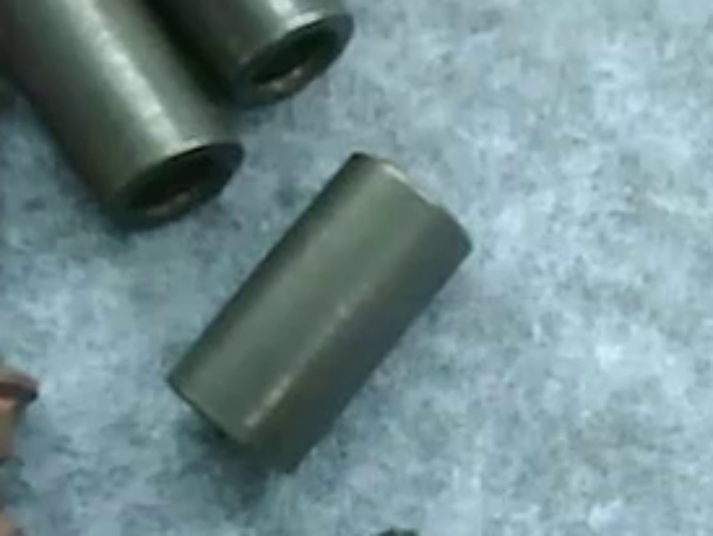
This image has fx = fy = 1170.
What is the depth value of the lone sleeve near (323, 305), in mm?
126 millimetres
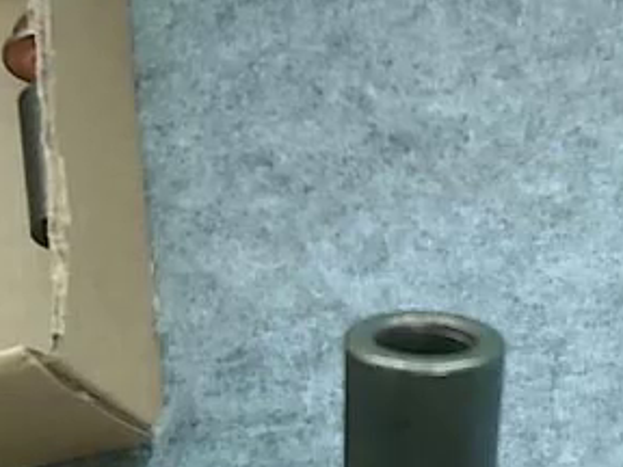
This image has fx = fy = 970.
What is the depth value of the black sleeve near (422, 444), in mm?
103 millimetres
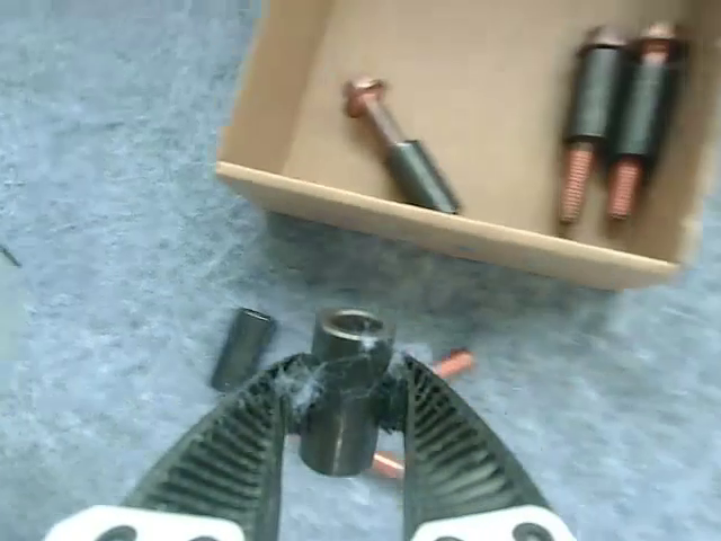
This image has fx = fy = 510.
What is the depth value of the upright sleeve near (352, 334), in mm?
103 millimetres
